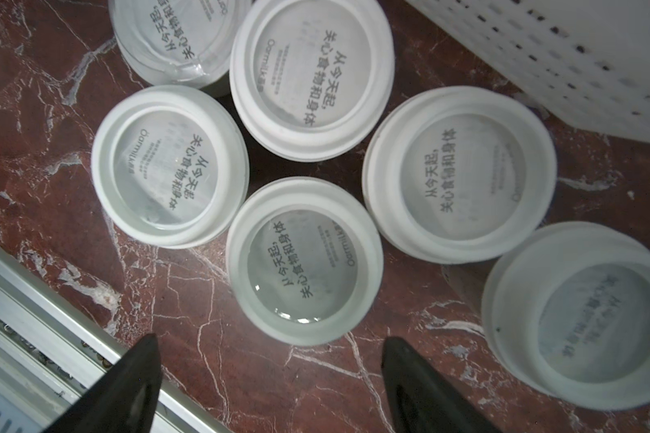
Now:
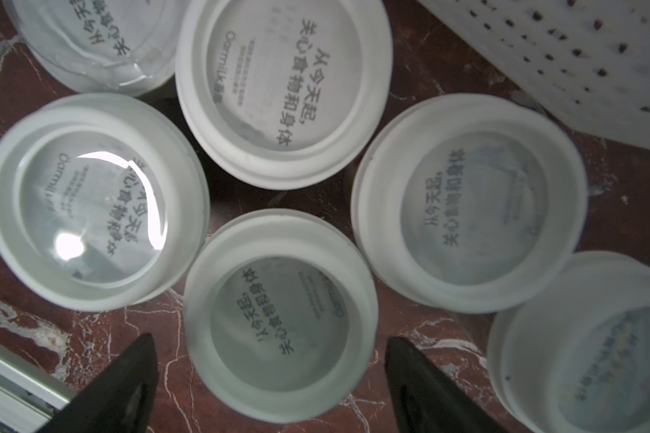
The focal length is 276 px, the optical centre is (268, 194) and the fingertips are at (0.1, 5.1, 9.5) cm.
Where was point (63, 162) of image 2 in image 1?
[143, 136]
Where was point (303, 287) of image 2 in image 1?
[321, 240]
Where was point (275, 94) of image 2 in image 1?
[303, 86]
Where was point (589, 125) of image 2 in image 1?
[583, 121]
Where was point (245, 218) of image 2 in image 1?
[277, 182]
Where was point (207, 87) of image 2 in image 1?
[253, 79]
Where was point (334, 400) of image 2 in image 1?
[343, 331]
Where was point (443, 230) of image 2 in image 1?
[441, 200]
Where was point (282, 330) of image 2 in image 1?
[303, 277]
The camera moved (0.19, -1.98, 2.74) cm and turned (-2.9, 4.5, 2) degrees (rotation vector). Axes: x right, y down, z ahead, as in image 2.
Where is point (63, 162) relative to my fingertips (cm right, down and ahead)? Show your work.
In image 1: (143, 136)
Lens distortion: small
Without the rotation = (143, 136) rotated by (2.9, -4.5, -2) degrees = (112, 124)
Parallax in x = 112 - 63 = 49 px
Pixels from centre = 112 - 268 = -156 px
Depth = (focal length * move right - pixels from centre * move ahead) / parallax = (276 * 0.19 - (-156) * 2.74) / 49 = (52.44 - (-427.44)) / 49 = 479.88 / 49 = 9.8 cm
Right of the camera = (x - centre x) * depth / focal length = (63 - 268) * 9.8 / 276 = -7.3 cm
Down from the camera = (y - centre y) * depth / focal length = (162 - 194) * 9.8 / 276 = -1.1 cm
From the fingertips = (right, down, depth) - fingertips = (-7.3, -1.1, 9.8) - (0.1, 5.1, 9.5) = (-7.4, -6.2, 0.3) cm
Is that point where the fingertips would close? no
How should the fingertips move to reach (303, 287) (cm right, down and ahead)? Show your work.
In image 1: (321, 240)
Lens distortion: small
Without the rotation = (321, 240) rotated by (2.9, -4.5, -2) degrees = (300, 224)
Parallax in y = 224 - 287 = -63 px
Pixels from centre = 224 - 194 = 30 px
Depth = (focal length * move down - pixels from centre * move ahead) / parallax = (276 * (-1.98) - 30 * 2.74) / (-63) = (-546.48 - 82.2) / (-63) = -628.68 / (-63) = 10.0 cm
Right of the camera ~ 1.2 cm
Down from the camera ~ 3.1 cm
From the fingertips = (right, down, depth) - fingertips = (1.2, 3.1, 10.0) - (0.1, 5.1, 9.5) = (1.1, -2.0, 0.5) cm
Is that point where the fingertips would close? maybe
